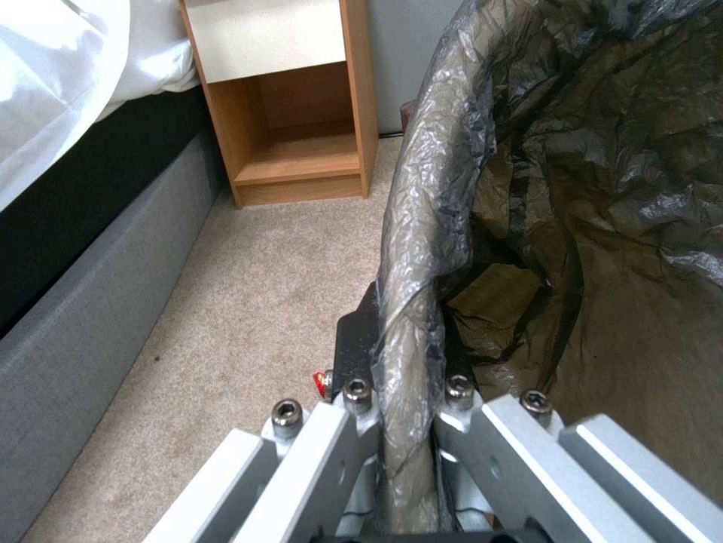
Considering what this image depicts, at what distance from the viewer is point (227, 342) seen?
70.6cm

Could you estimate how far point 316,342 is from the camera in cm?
67.4

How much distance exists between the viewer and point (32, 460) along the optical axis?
0.517m

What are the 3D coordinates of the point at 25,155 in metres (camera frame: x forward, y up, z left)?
(0.488, 0.120, 0.448)

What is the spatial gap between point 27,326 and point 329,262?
513 millimetres

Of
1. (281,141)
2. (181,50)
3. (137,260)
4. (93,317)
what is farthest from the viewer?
(281,141)

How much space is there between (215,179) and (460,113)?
42.11 inches

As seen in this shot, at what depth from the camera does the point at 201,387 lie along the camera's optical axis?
0.643m

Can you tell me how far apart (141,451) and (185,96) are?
635 mm

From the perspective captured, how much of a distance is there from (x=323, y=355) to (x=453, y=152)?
0.560 meters

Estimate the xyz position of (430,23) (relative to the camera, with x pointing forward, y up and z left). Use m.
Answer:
(1.055, 0.543, -0.200)

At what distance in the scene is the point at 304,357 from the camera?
0.656m

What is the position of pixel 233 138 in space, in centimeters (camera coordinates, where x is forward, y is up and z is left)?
(100.4, 27.9, 34.6)

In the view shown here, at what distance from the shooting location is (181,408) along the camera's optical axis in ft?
2.035

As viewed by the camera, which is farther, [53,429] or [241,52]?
[241,52]

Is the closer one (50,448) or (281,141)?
(50,448)

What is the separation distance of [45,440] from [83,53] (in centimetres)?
42.8

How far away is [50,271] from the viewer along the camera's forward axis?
572 millimetres

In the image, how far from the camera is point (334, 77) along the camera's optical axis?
1126mm

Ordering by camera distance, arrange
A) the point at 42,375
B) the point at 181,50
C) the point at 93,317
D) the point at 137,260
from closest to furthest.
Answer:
1. the point at 42,375
2. the point at 93,317
3. the point at 137,260
4. the point at 181,50

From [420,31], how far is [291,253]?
24.89 inches

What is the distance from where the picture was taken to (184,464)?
553 mm

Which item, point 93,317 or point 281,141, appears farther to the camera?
point 281,141
